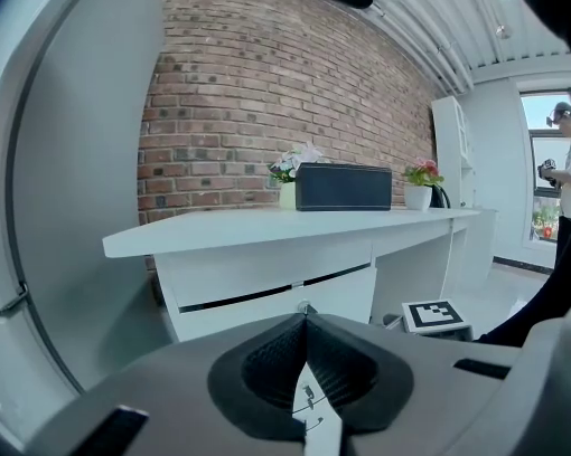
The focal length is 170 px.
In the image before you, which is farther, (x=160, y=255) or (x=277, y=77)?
(x=277, y=77)

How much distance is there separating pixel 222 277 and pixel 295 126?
0.862 m

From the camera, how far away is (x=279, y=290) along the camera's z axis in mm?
231

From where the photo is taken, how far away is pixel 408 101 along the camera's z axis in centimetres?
120.6

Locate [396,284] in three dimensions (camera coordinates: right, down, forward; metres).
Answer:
(0.599, 0.313, 0.783)

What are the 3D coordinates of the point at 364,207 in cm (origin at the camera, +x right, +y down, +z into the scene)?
(17.5, -4.8, 35.4)

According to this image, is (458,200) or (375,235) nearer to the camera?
(375,235)

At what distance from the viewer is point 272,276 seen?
219 mm

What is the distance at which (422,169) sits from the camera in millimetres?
386

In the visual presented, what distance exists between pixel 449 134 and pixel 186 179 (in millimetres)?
2391

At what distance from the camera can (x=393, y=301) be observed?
2.639 feet

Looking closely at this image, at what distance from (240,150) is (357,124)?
2.600 ft

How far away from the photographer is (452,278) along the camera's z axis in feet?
2.409

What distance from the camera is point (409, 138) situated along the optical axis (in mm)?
1239

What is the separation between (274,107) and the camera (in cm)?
76.4

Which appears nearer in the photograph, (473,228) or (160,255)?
(160,255)

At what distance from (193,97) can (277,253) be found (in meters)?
0.836

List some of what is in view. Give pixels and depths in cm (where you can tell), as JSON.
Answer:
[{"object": "desk", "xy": [288, 231]}, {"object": "black box", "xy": [343, 186], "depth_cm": 34.4}]
